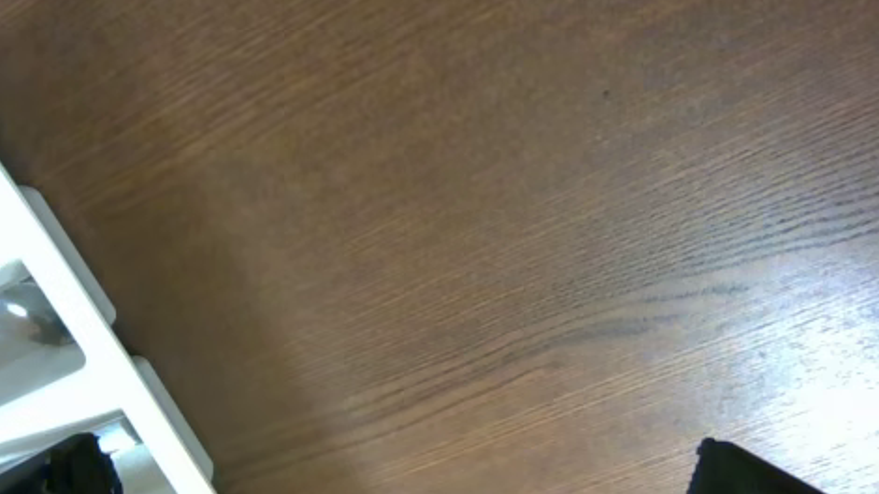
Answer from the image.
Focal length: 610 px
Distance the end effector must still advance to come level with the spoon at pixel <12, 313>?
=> Approx. 22.3 cm
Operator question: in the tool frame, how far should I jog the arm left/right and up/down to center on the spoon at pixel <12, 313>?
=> Left: 22.2 cm / down: 10.7 cm
